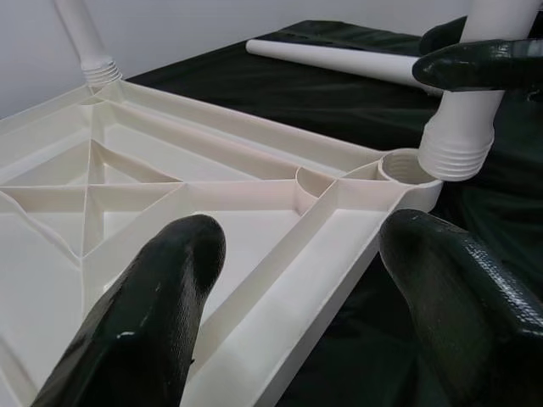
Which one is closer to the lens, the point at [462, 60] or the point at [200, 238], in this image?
The point at [200, 238]
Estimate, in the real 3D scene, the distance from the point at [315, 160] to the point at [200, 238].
20.5 centimeters
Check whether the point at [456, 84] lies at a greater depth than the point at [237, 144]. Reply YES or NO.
NO
